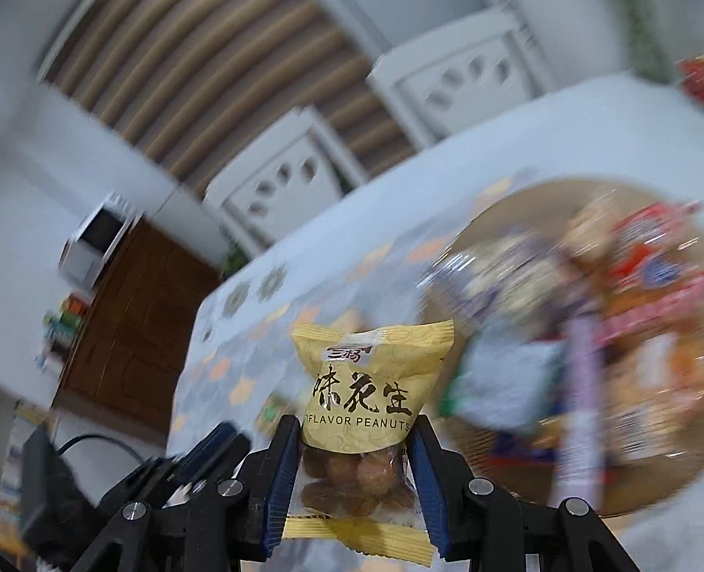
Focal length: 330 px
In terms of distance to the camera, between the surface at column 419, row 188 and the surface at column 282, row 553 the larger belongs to the surface at column 419, row 188.
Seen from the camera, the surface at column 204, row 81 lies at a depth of 133 centimeters.
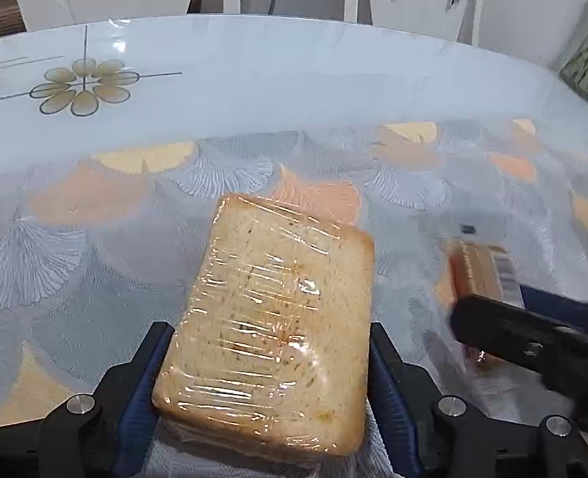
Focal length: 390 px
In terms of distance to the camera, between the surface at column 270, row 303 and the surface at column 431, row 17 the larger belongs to the surface at column 431, row 17.
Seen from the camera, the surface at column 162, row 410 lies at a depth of 8 centimeters.
